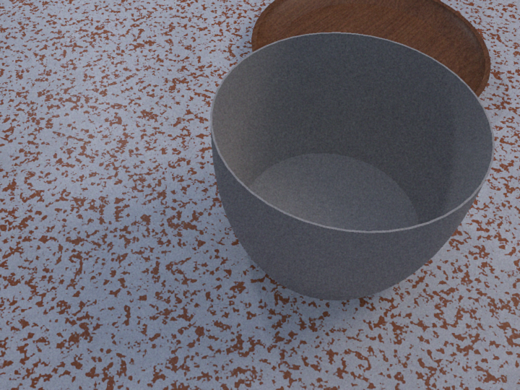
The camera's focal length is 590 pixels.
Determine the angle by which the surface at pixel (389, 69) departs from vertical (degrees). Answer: 2°.
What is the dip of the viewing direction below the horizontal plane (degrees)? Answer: 51°.
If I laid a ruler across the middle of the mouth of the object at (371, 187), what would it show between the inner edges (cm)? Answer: 16.7 cm.
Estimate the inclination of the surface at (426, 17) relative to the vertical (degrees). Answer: 66°.
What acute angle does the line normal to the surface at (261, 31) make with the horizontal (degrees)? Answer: 51°.
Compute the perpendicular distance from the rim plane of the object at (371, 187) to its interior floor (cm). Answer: 10.3 cm.
